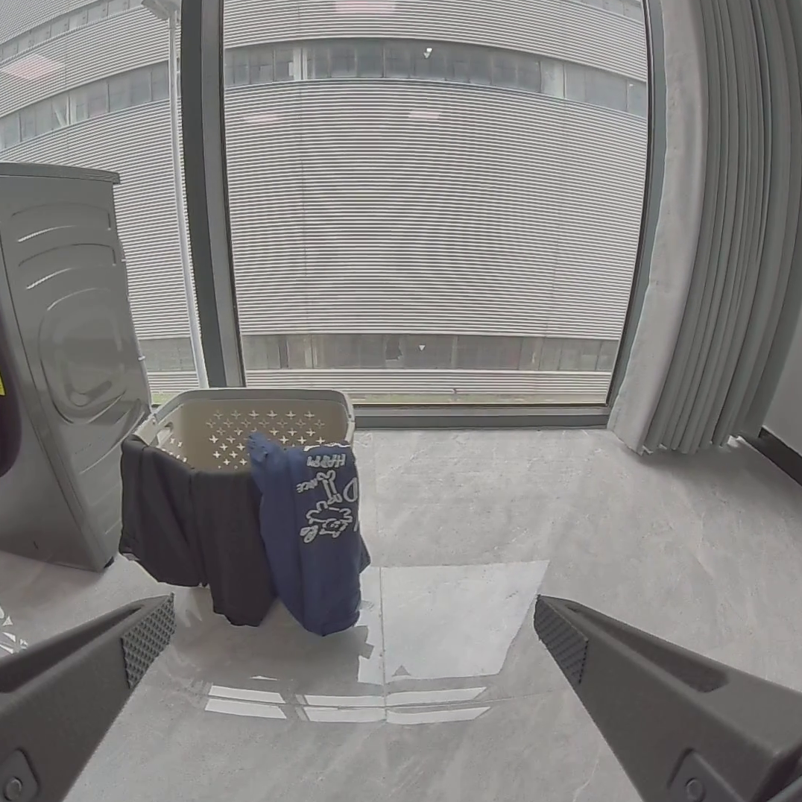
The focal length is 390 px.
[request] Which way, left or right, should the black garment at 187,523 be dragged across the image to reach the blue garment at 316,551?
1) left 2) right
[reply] 2)
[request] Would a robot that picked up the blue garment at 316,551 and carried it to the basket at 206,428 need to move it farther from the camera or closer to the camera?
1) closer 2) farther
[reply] 2)
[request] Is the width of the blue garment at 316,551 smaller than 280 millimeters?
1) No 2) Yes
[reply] 2)
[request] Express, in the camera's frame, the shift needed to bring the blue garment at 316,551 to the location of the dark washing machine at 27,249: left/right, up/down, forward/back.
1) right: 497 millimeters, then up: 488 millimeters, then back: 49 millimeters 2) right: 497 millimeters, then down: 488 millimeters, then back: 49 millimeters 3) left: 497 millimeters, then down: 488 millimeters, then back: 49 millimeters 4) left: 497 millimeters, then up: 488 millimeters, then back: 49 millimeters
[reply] 4)
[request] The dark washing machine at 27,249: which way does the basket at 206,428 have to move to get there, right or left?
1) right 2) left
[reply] 2)
